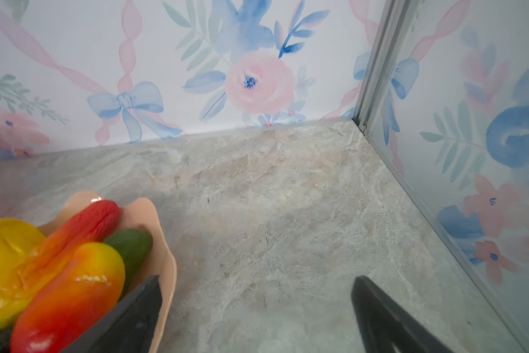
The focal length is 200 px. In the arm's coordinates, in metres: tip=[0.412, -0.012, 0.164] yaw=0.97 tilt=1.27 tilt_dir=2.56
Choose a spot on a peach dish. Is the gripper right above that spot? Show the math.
Peach dish: at (167, 262)
Spot straight below the gripper: (268, 347)
Gap right in the picture ≈ -0.096 m
Gap up in the picture ≈ 0.052 m
Picture right, in the arm's axes = (cos(yaw), sin(yaw)) = (cos(0.97), sin(0.97)) = (0.565, 0.825)
Picture up, in the arm's axes = (-sin(yaw), cos(yaw)) = (-0.825, 0.565)
Move = gap right × picture right + gap up × picture up = -0.096 × (0.565, 0.825) + 0.052 × (-0.825, 0.565) = (-0.097, -0.050) m
Goal = tip + move = (0.412, -0.012) + (-0.097, -0.050) = (0.315, -0.062) m
Length of the move = √((-0.097)² + (-0.050)²) = 0.109 m
Lined up (within 0.02 m)? 0.109 ≥ 0.02, so no
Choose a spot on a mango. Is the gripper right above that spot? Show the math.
Mango: at (70, 291)
Spot straight below the gripper: (268, 347)
Gap right in the picture ≈ -0.135 m
Gap up in the picture ≈ 0.013 m
Picture right, in the arm's axes = (cos(yaw), sin(yaw)) = (cos(0.97), sin(0.97)) = (0.565, 0.825)
Picture up, in the arm's axes = (-sin(yaw), cos(yaw)) = (-0.825, 0.565)
Move = gap right × picture right + gap up × picture up = -0.135 × (0.565, 0.825) + 0.013 × (-0.825, 0.565) = (-0.087, -0.104) m
Goal = tip + move = (0.412, -0.012) + (-0.087, -0.104) = (0.325, -0.116) m
Length of the move = √((-0.087)² + (-0.104)²) = 0.136 m
Lined up (within 0.02 m)? 0.136 ≥ 0.02, so no
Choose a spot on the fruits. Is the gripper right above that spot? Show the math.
Fruits: at (29, 265)
Spot straight below the gripper: (268, 347)
Gap right in the picture ≈ -0.199 m
Gap up in the picture ≈ 0.037 m
Picture right, in the arm's axes = (cos(yaw), sin(yaw)) = (cos(0.97), sin(0.97)) = (0.565, 0.825)
Picture up, in the arm's axes = (-sin(yaw), cos(yaw)) = (-0.825, 0.565)
Move = gap right × picture right + gap up × picture up = -0.199 × (0.565, 0.825) + 0.037 × (-0.825, 0.565) = (-0.143, -0.143) m
Goal = tip + move = (0.412, -0.012) + (-0.143, -0.143) = (0.269, -0.155) m
Length of the move = √((-0.143)² + (-0.143)²) = 0.202 m
Lined up (within 0.02 m)? 0.202 ≥ 0.02, so no
